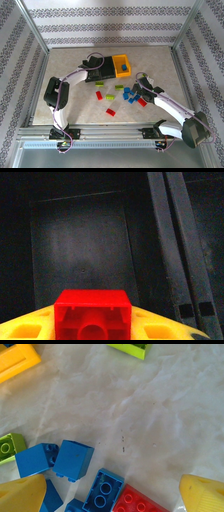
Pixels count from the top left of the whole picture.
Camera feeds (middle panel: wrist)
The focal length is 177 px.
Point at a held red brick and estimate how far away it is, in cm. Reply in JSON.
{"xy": [92, 320], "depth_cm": 6.6}
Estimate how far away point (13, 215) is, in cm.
14.4
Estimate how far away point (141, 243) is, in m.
0.138
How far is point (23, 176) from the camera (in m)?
0.145
